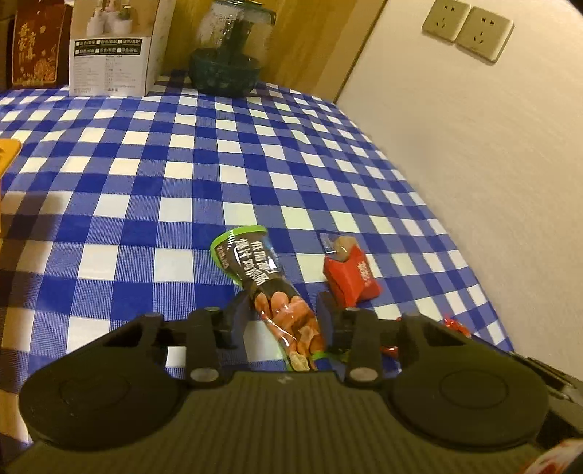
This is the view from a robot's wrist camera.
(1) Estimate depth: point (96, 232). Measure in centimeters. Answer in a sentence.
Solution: From where the picture was taken, point (96, 232) is about 16.8 centimeters away.
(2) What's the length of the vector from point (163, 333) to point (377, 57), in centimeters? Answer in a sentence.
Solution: The Euclidean distance from point (163, 333) to point (377, 57) measures 60.0 centimeters.
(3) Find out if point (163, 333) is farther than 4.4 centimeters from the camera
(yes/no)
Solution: Yes
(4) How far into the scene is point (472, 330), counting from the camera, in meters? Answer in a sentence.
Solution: Point (472, 330) appears at a camera distance of 0.229 meters.
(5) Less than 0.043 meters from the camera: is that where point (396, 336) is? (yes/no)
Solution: No
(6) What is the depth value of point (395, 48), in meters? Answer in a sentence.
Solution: Seen from the camera, point (395, 48) lies at a depth of 0.415 meters.
